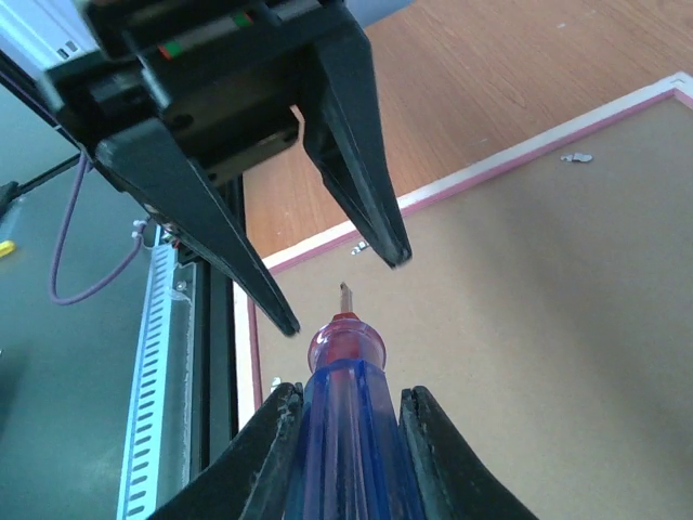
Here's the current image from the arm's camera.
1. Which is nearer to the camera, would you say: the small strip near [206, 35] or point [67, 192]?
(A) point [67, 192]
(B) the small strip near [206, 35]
B
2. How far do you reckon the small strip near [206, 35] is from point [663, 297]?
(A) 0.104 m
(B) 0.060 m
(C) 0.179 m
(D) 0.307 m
D
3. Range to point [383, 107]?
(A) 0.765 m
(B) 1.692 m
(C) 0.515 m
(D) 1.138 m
C
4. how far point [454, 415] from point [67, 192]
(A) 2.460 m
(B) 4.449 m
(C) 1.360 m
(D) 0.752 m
D
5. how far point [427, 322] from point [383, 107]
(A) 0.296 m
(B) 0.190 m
A
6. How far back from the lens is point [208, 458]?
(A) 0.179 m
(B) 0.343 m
B
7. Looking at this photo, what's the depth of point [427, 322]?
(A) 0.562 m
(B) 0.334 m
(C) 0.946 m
B
